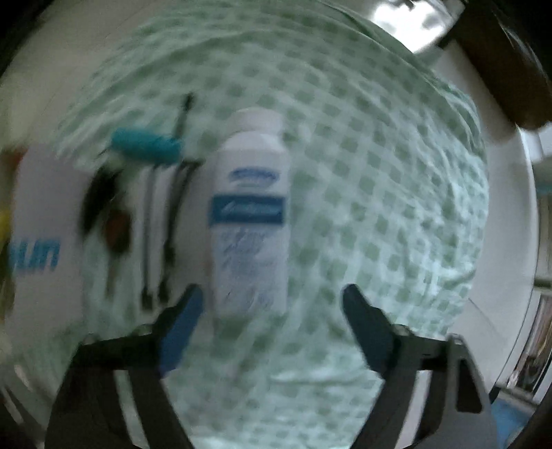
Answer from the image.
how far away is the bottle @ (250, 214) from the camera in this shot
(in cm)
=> roughly 10.7 centimeters
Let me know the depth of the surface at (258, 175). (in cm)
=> roughly 10.9 centimeters
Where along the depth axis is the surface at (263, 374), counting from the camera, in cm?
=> roughly 15.4 centimeters
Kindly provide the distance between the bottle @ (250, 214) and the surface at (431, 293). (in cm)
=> roughly 19.9 centimeters
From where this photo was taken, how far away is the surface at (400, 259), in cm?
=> roughly 16.7 centimeters
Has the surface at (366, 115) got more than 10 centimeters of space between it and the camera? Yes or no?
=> yes
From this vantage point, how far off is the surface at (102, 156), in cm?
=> roughly 13.8 centimeters
